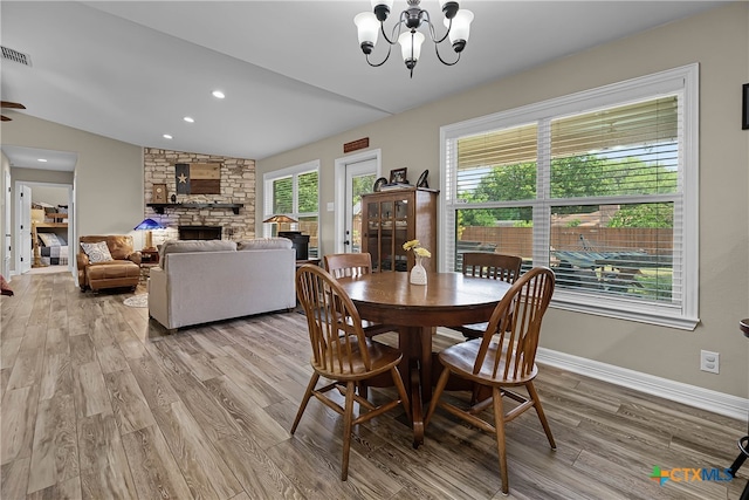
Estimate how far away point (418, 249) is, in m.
2.102
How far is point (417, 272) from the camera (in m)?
2.205
